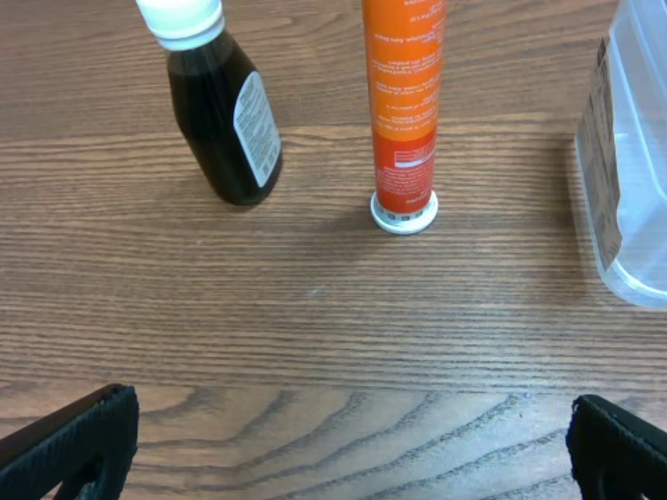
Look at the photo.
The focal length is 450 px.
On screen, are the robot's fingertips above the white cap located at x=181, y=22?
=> No.
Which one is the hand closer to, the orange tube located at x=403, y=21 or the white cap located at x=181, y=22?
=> The orange tube — that one's closer.
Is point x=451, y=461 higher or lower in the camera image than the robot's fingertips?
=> In the camera image, point x=451, y=461 appears lower than the robot's fingertips.
